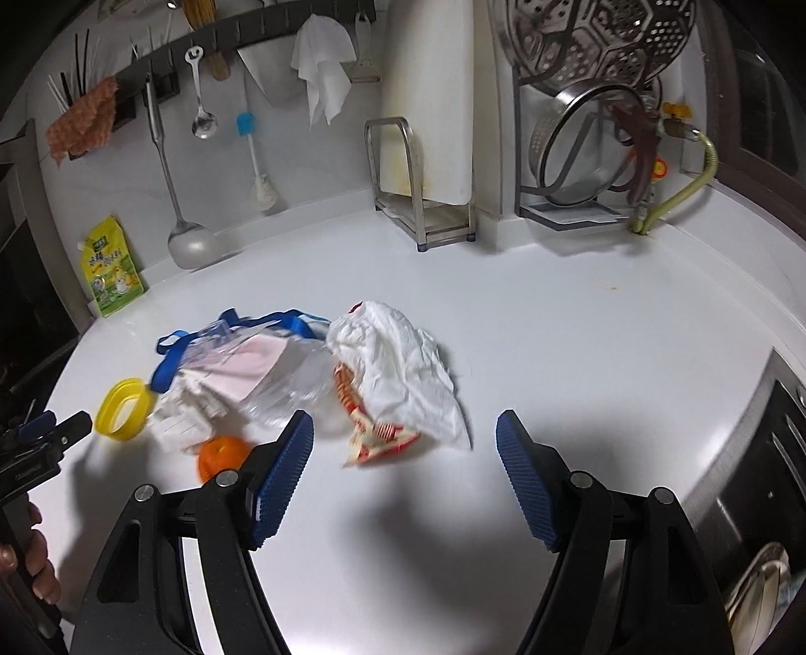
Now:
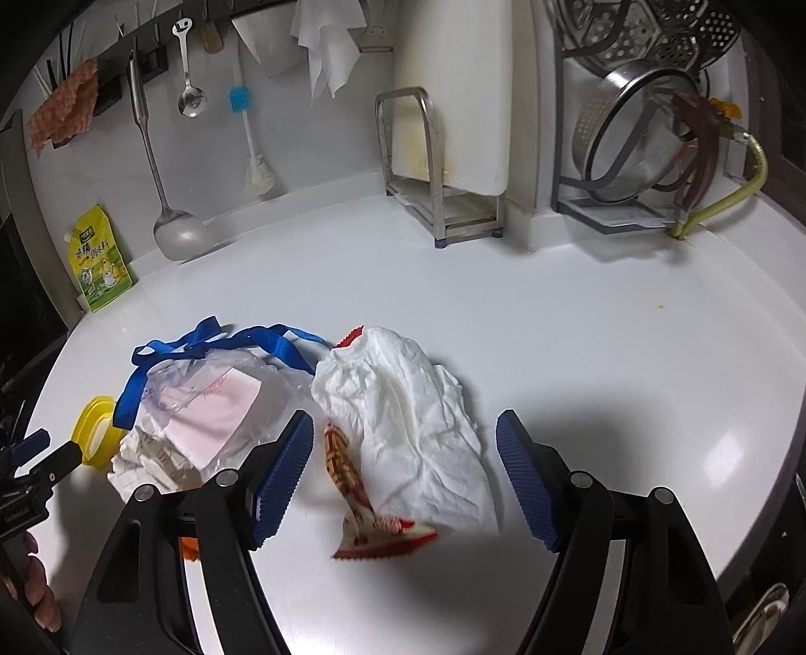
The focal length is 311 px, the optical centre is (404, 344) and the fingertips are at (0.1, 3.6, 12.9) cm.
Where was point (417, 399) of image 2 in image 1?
[402, 345]
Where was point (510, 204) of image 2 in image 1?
[479, 212]
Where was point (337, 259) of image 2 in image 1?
[336, 264]
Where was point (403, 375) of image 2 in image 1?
[392, 330]
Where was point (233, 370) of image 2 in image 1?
[262, 335]
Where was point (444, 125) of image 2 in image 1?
[422, 148]
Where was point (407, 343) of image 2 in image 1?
[395, 311]
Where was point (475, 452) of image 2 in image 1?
[448, 389]
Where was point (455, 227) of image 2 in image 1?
[434, 234]
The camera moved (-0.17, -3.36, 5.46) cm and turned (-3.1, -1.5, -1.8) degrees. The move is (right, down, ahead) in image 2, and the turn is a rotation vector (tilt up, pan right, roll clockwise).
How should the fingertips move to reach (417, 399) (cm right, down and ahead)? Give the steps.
Match in image 1: (402, 345)
Lens distortion: small
Without the rotation = (402, 345) rotated by (3.1, 1.5, 1.8) degrees = (410, 328)
Disparity in y = 328 − 399 = -71 px
Pixels from centre = 328 − 344 = -16 px
Depth = (focal length × move down − pixels from centre × move ahead) ÷ disparity = (311 × (-3.36) − (-16) × 5.46) ÷ (-71) = (-1044.96 − (-87.36)) ÷ (-71) = -957.6 ÷ (-71) = 13.5 cm
Right of the camera = (x − centre x) × depth ÷ focal length = (417 − 404) × 13.5 ÷ 311 = 0.6 cm
Down from the camera = (y − centre y) × depth ÷ focal length = (399 − 344) × 13.5 ÷ 311 = 2.4 cm
Offset = (right, down, depth) − fingertips = (0.6, 2.4, 13.5) − (0.1, 3.6, 12.9) = (0.5, -1.2, 0.6) cm
Is that point where the fingertips would close? maybe
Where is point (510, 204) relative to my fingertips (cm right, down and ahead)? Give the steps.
Match in image 1: (479, 212)
Lens distortion: too large to triangulate
Estimated depth ≈ 29.0 cm
Right of the camera ≈ 11.1 cm
Down from the camera ≈ -14.7 cm
Offset = (right, down, depth) − fingertips = (11.1, -14.7, 29.0) − (0.1, 3.6, 12.9) = (11.0, -18.3, 16.1) cm
Is that point where the fingertips would close? no
